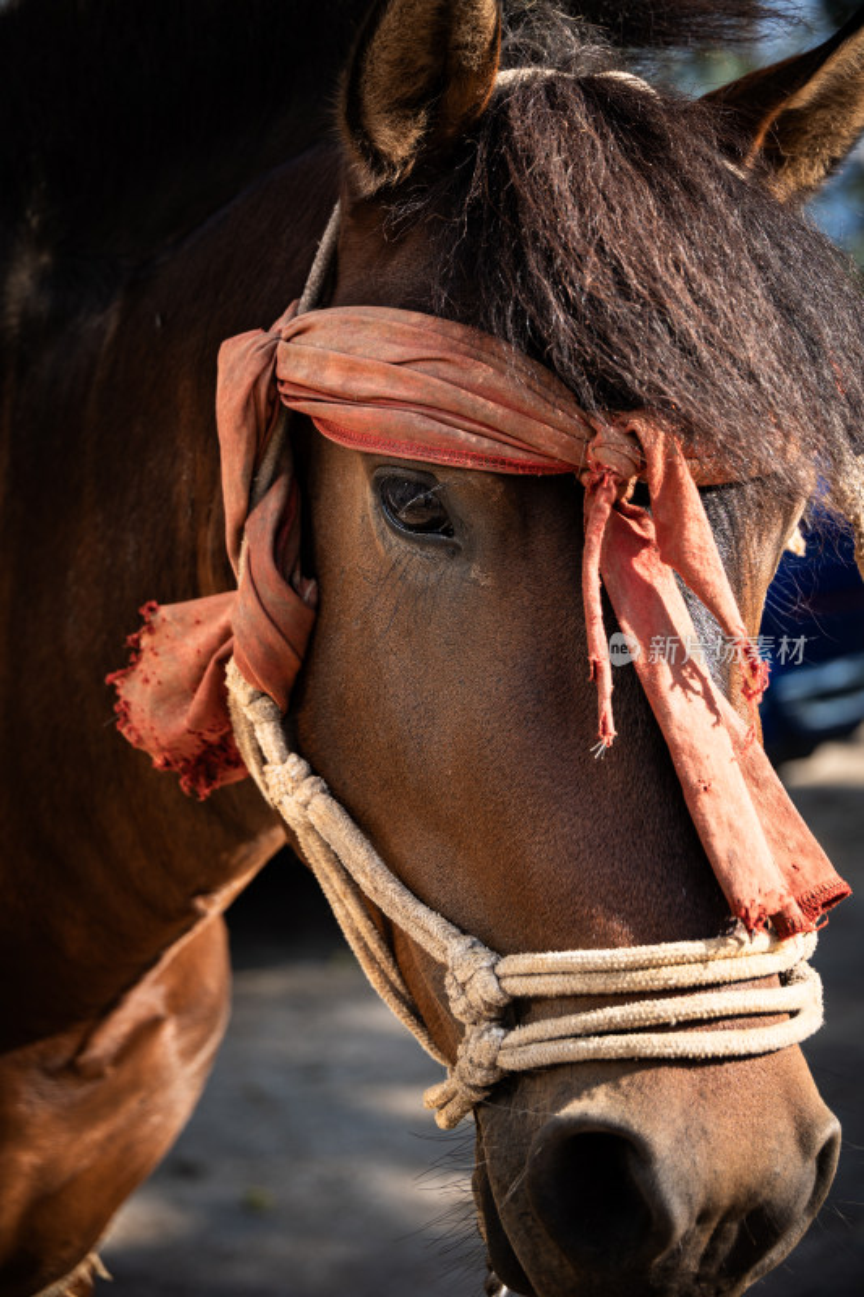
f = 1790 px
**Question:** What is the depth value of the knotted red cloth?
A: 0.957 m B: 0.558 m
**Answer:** A

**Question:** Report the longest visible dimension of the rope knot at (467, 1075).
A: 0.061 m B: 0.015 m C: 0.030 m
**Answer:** A

